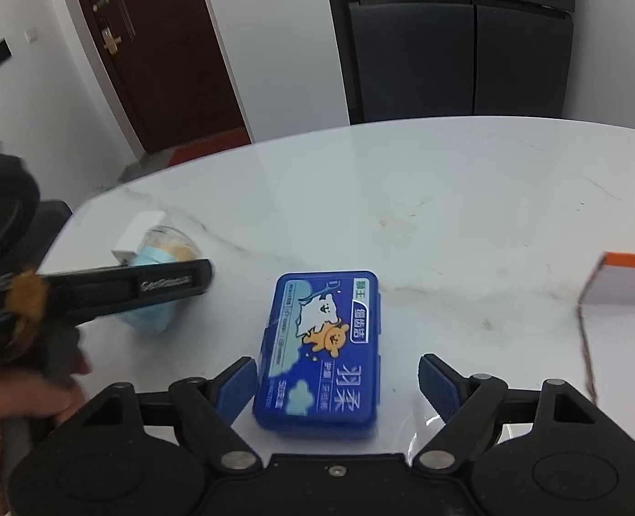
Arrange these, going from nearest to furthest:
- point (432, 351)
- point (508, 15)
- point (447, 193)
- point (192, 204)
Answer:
point (432, 351), point (447, 193), point (192, 204), point (508, 15)

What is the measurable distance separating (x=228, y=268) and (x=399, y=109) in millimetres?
1060

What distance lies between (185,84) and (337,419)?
2.160 m

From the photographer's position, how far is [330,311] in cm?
17.5

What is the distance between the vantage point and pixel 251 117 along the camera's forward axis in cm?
107.9

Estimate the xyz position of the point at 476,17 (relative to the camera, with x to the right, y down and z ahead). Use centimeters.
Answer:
(48.7, -78.6, 80.0)

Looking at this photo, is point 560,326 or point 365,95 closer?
point 560,326

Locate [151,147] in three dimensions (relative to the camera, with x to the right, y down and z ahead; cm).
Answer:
(-116.4, -78.5, 209.2)

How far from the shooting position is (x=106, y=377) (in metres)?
0.209

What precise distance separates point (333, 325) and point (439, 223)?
131 mm

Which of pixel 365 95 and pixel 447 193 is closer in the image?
pixel 447 193

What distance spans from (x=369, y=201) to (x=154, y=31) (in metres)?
2.040

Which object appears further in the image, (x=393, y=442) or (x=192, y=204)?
(x=192, y=204)

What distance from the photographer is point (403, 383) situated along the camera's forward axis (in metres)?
0.173

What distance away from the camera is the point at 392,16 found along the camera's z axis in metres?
0.837

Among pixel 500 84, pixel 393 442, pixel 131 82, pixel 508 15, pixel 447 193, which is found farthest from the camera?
pixel 131 82

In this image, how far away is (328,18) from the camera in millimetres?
834

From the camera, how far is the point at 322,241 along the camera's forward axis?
25.6cm

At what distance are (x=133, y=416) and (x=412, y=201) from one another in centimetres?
24.9

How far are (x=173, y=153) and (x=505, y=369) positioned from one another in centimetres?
231.0

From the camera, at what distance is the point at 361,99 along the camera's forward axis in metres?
1.079

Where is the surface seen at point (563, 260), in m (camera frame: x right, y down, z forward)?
(0.178, -0.001, 0.201)

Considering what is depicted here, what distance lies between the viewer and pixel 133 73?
1680 mm
